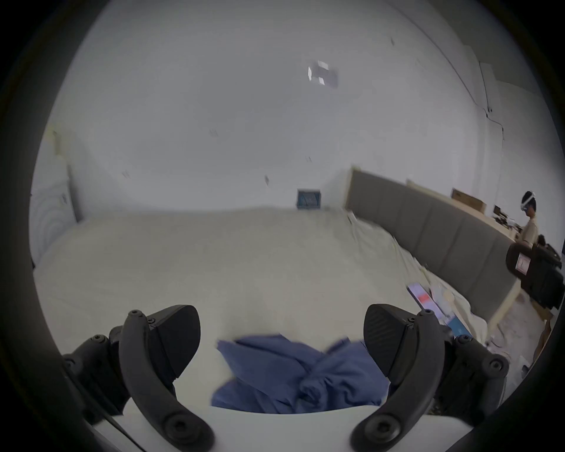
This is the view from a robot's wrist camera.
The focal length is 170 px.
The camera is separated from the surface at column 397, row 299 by 418mm.
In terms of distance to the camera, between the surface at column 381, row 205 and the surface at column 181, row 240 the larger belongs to the surface at column 381, row 205.
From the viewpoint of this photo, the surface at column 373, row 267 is 559mm away.
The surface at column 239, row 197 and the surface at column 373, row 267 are 860mm apart.
